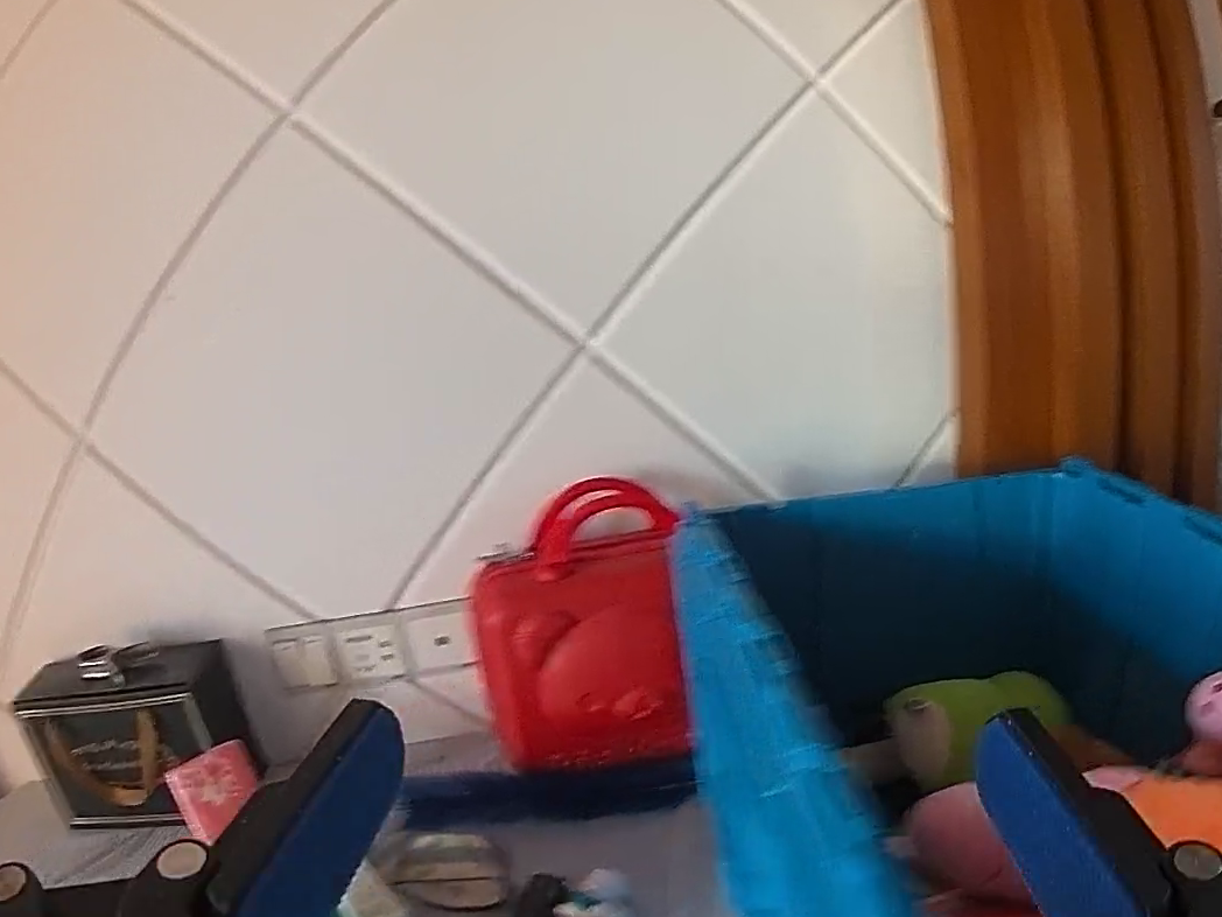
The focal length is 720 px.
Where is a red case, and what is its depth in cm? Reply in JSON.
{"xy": [578, 641], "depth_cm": 64.2}
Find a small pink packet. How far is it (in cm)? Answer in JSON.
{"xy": [216, 783], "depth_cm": 55.1}
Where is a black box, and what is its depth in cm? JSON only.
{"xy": [112, 719], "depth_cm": 54.9}
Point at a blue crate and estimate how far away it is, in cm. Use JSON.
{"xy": [1077, 578], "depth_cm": 60.9}
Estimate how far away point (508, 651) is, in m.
0.637
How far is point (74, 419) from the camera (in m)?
0.573
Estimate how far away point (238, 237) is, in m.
0.594
